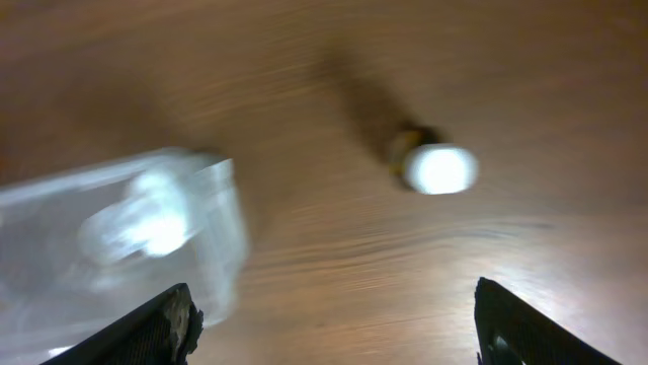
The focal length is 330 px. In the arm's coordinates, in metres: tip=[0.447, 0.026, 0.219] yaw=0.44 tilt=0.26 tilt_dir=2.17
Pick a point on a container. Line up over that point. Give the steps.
Container: at (71, 290)
Going straight down, the gripper lands at: (332, 177)
Error right in the image ≈ -0.285 m
Error up in the image ≈ -0.130 m
Image right, in the arm's axes = (cos(yaw), sin(yaw)) = (cos(0.44), sin(0.44)) = (0.905, 0.426)
Image up, in the arm's axes = (-sin(yaw), cos(yaw)) = (-0.426, 0.905)
Move = error right × image right + error up × image up = -0.285 × (0.905, 0.426) + (-0.130) × (-0.426, 0.905) = (-0.203, -0.239) m
New position = tip + move = (0.447, 0.026) + (-0.203, -0.239) = (0.244, -0.213) m
Distance to move = √((-0.203)² + (-0.239)²) = 0.314 m
Lined up before the move (within 0.02 m)? 0.314 ≥ 0.02, so no
